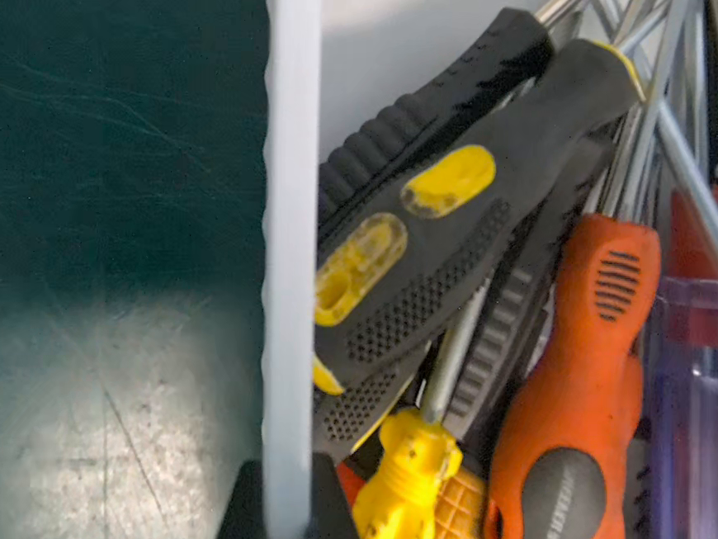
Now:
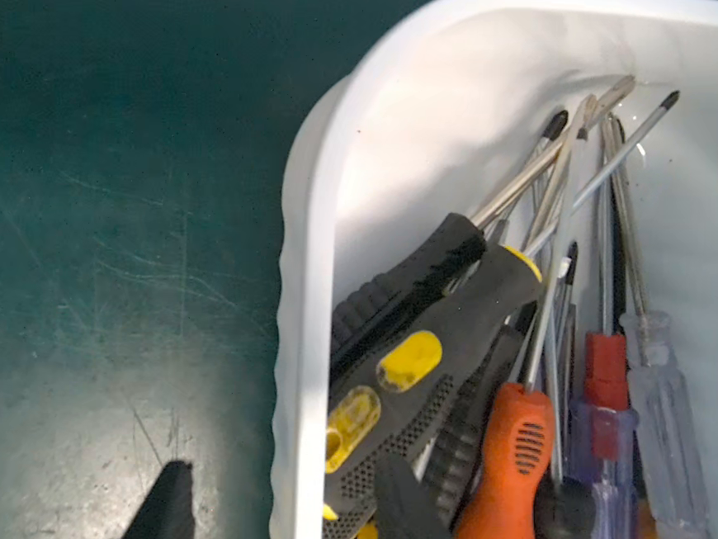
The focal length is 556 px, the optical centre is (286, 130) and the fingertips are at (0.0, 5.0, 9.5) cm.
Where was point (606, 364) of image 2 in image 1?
[699, 226]
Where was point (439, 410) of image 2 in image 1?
[489, 246]
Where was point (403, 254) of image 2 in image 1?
[436, 70]
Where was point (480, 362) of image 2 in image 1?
[546, 192]
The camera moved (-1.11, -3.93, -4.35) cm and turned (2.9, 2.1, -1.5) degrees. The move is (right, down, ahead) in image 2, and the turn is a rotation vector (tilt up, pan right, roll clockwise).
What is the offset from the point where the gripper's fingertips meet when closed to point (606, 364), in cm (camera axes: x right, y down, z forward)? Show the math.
In image 1: (699, 226)
Lens distortion: small, but non-square pixels can throw off triangulation
Estimated depth ≈ 18.1 cm
Right of the camera ≈ 10.5 cm
Down from the camera ≈ 7.1 cm
From the fingertips = (right, down, depth) - fingertips = (10.5, 7.1, 18.1) - (0.0, 5.0, 9.5) = (10.5, 2.1, 8.6) cm
Between the fingers? no
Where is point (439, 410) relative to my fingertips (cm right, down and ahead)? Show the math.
In image 1: (489, 246)
Lens distortion: small, but non-square pixels can throw off triangulation
Estimated depth ≈ 15.2 cm
Right of the camera ≈ 4.2 cm
Down from the camera ≈ 7.1 cm
From the fingertips = (right, down, depth) - fingertips = (4.2, 7.1, 15.2) - (0.0, 5.0, 9.5) = (4.2, 2.1, 5.7) cm
Between the fingers? no
